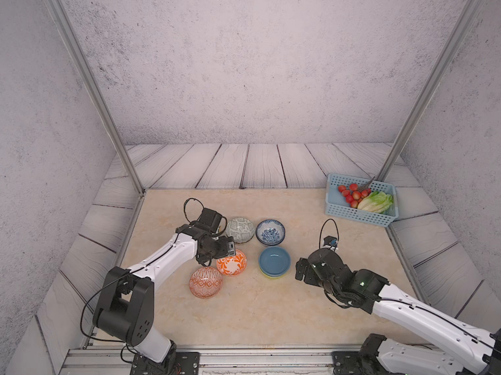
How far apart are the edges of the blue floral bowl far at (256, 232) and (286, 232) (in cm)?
12.2
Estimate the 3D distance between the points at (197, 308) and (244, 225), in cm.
36.6
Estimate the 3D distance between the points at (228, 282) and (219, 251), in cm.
19.1
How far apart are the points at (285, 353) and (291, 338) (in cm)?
4.7
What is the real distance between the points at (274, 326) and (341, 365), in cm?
22.2
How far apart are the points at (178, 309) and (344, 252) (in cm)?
67.6
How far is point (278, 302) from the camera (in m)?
0.875
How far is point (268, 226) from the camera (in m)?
1.036
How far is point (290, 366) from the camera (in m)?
0.757
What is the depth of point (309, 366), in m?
0.756
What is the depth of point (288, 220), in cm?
112.0
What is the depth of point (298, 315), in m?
0.851
